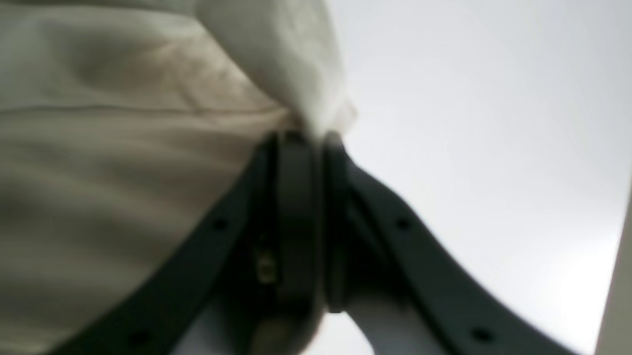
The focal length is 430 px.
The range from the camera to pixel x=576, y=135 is 37.0 centimeters.
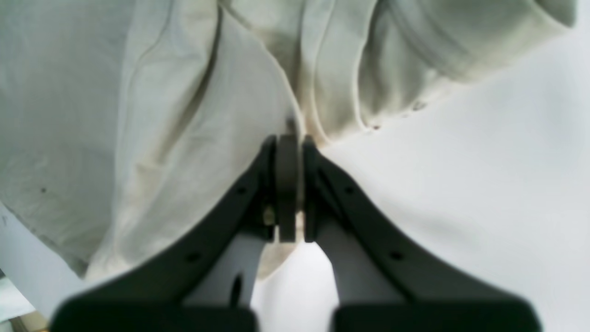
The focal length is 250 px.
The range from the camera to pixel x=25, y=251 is 28.2 centimeters.
